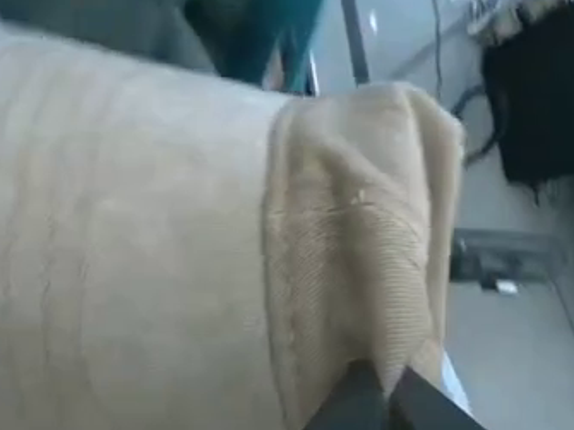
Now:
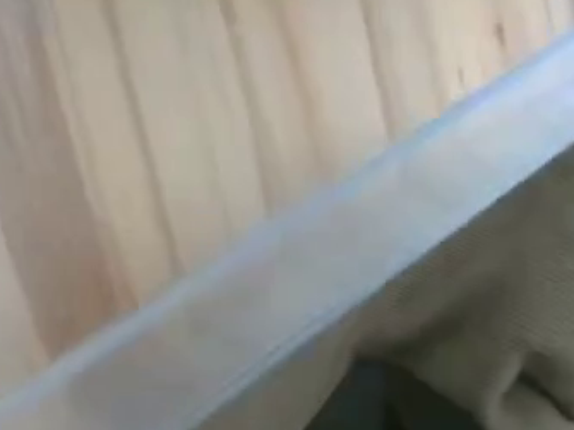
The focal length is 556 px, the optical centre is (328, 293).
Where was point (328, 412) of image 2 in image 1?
on the gripper
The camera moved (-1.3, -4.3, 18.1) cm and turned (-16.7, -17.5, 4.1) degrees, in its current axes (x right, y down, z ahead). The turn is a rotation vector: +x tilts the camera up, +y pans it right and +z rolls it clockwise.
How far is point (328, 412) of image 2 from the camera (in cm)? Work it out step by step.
In image 1: it moves with the camera, so can't triangulate
Depth ≈ 8.1 cm
